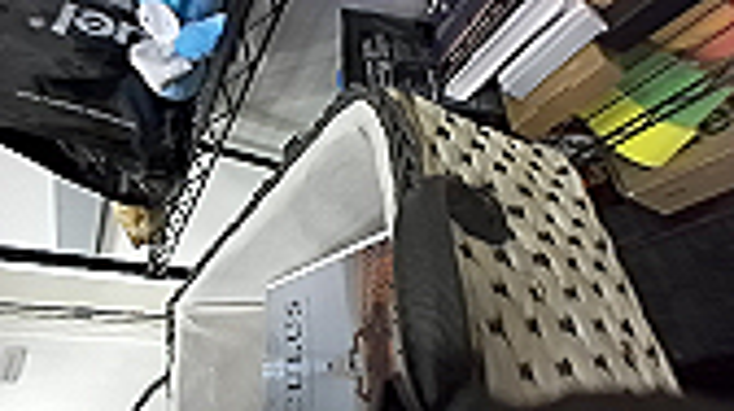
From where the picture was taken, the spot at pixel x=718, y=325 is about 75 centimeters away.
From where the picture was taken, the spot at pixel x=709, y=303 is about 77 centimeters away.
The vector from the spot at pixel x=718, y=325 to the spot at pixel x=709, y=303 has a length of 4 centimeters.
